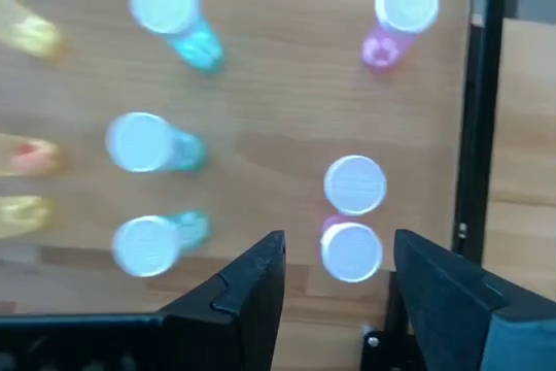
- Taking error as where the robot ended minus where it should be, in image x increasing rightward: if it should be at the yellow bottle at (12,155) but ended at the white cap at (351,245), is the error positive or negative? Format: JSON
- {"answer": "positive"}
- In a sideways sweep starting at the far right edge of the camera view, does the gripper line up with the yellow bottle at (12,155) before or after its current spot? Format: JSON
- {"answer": "after"}
